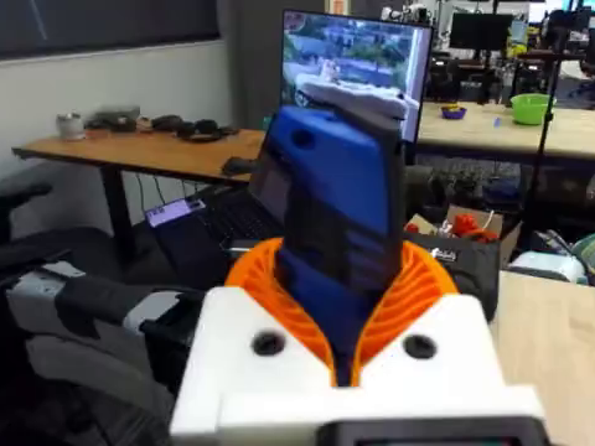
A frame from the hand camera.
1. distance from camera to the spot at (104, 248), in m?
Somewhere near 1.80 m.
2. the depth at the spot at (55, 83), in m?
Somewhere near 2.30 m.
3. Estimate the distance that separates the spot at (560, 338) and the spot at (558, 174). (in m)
Roughly 2.17 m.
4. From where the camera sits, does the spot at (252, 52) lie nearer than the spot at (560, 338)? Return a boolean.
false
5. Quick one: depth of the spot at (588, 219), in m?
Looks like 1.93 m.
